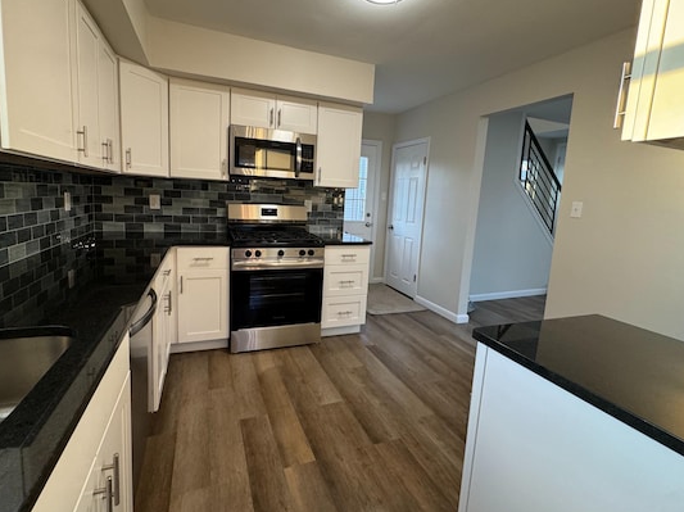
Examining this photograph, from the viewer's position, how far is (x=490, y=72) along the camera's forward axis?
3010 millimetres

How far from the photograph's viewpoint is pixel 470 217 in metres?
3.50

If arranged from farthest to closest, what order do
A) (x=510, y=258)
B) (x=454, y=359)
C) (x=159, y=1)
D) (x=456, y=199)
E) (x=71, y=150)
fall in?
1. (x=510, y=258)
2. (x=456, y=199)
3. (x=454, y=359)
4. (x=159, y=1)
5. (x=71, y=150)

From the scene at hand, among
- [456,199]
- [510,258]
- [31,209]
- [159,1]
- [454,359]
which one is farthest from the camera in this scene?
[510,258]

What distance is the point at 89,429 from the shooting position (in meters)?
0.74

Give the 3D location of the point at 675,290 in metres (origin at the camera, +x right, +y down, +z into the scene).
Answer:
(1.98, 0.20, 2.06)

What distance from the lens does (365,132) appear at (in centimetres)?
466

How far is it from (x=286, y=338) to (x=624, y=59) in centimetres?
318

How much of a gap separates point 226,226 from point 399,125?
300cm

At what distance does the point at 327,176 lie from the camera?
10.1 feet

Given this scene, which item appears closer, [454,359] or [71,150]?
[71,150]

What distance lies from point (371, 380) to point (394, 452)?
2.20 feet

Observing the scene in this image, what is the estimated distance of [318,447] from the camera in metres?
1.81

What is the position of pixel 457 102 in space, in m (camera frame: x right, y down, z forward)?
(1.28, -1.73, 3.62)

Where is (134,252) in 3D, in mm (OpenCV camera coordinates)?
(-1362, -31, 2061)

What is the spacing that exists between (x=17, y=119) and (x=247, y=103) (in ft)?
6.52

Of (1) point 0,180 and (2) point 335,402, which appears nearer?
(1) point 0,180

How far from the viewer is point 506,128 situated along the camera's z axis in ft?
13.7

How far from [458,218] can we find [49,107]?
11.3 feet

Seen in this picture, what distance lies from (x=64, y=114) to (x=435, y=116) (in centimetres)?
370

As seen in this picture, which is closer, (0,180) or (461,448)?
(0,180)

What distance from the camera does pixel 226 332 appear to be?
2685 mm

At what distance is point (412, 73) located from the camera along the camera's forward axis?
3105 mm
